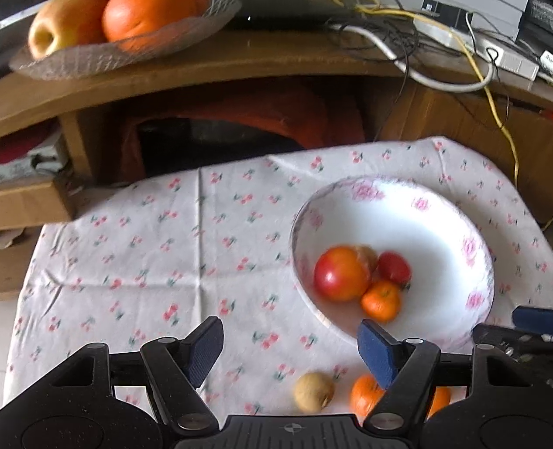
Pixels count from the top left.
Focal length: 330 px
small mandarin position in the image: (x=380, y=300)
pixel of the large red-orange fruit: (x=341, y=273)
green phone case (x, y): can't see any green phone case
d(pixel (x=318, y=121), pixel (x=415, y=132)): 128 mm
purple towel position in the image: no purple towel visible
pixel (x=432, y=225) z-depth: 296 mm
small red fruit position in the image: (x=394, y=267)
orange mandarin (x, y): (x=364, y=394)
